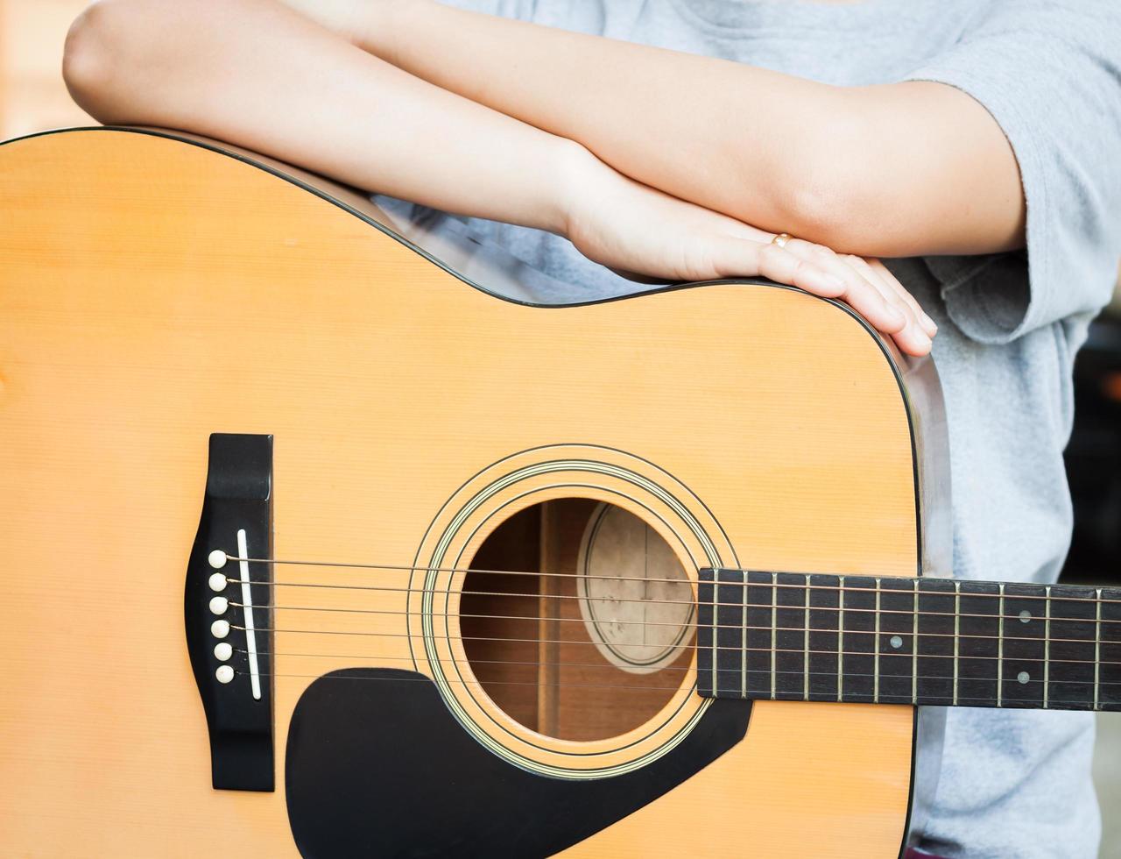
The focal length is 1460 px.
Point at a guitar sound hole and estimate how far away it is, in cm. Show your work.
Position in the image: (577, 619)
Endpoints: (519, 514), (636, 727)
Apparent span = √((636 − 519)² + (727 − 514)²) = 243 px
Real span ≈ 10.4 cm
Distance = focal length × real span / apparent span = 1460 × 10.4 / 243 = 62.5 cm
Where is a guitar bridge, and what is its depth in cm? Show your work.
Position in the image: (235, 611)
Endpoints: (235, 436), (235, 790)
Apparent span = 790 − 436 = 354 px
Real span ≈ 13.8 cm
Distance = focal length × real span / apparent span = 1460 × 13.8 / 354 = 56.9 cm
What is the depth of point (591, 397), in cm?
55.4
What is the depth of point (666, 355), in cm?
54.8
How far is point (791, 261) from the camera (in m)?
0.539
